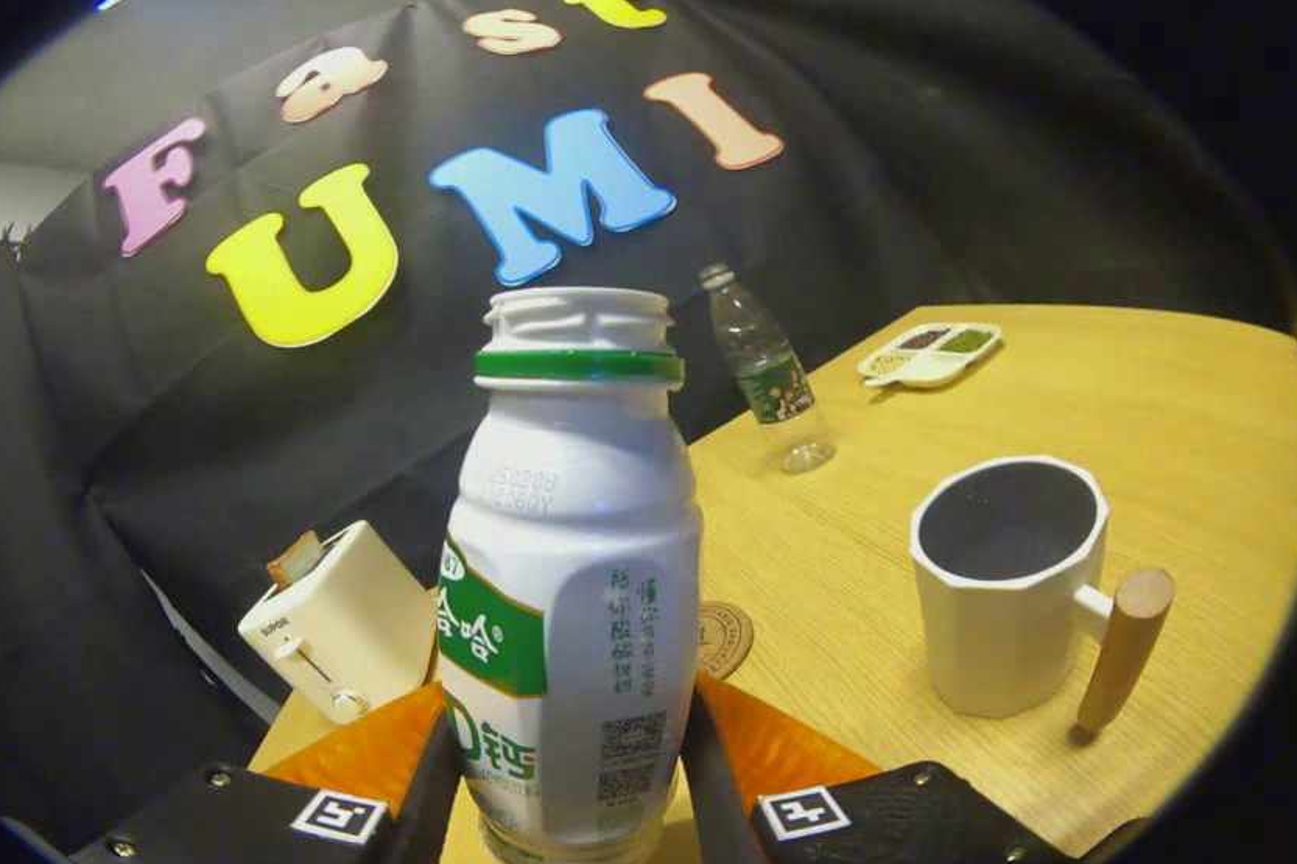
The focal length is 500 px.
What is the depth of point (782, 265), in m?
0.748
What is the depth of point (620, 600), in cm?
8.2
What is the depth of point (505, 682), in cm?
8.3
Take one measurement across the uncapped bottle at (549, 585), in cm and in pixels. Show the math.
Actual size ≈ 4.7 cm
Edge pixels: (443, 582), (698, 590)
Size in pixels = √((698 - 443)² + (590 - 582)²) = 255 px
